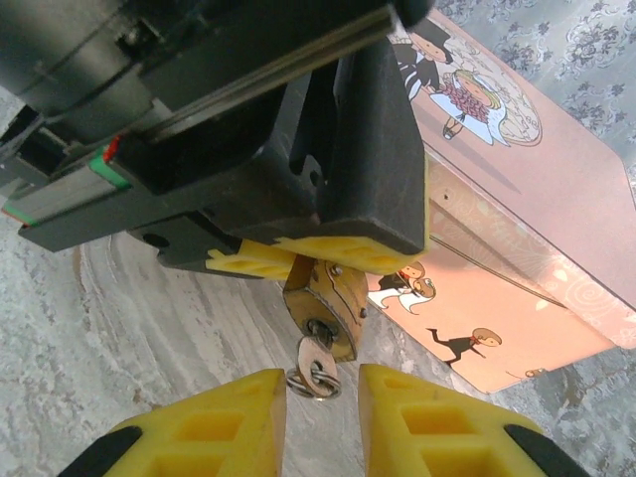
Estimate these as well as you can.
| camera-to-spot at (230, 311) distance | 16 cm |
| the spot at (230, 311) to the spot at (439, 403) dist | 11 cm |
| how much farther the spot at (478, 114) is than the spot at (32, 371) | 6 cm |
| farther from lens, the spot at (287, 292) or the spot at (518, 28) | the spot at (518, 28) |
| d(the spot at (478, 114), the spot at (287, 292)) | 14 cm |
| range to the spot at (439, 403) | 7 cm |
